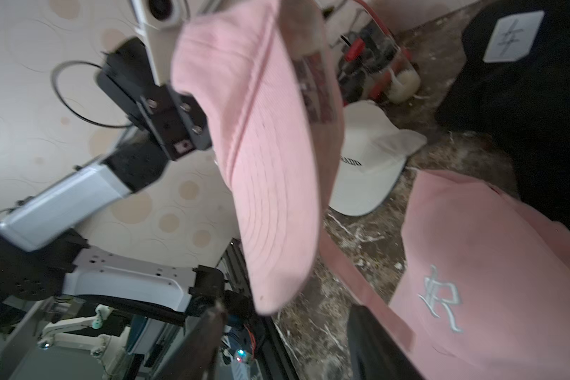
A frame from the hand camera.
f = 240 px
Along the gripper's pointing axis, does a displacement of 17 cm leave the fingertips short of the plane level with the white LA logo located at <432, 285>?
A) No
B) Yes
A) No
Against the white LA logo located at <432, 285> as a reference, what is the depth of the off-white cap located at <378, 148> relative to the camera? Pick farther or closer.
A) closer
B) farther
B) farther
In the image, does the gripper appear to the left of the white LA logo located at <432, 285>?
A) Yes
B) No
A) Yes
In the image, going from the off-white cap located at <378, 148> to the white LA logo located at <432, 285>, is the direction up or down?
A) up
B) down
B) down
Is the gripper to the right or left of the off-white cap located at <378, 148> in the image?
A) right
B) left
B) left
